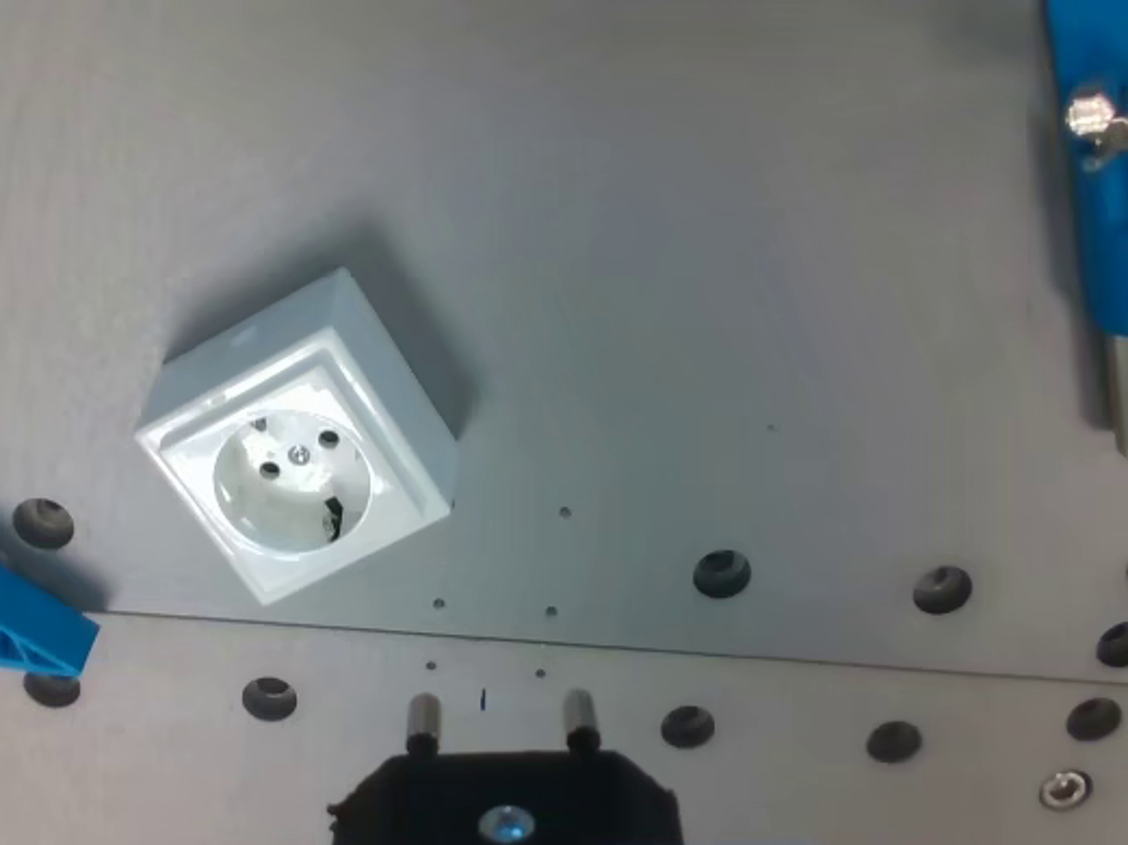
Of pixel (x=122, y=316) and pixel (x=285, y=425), pixel (x=122, y=316) is lower.
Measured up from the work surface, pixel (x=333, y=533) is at 4.8 centimeters.
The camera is 35.3 centimeters above the work surface.
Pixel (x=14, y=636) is 3.3 centimeters above the work surface.
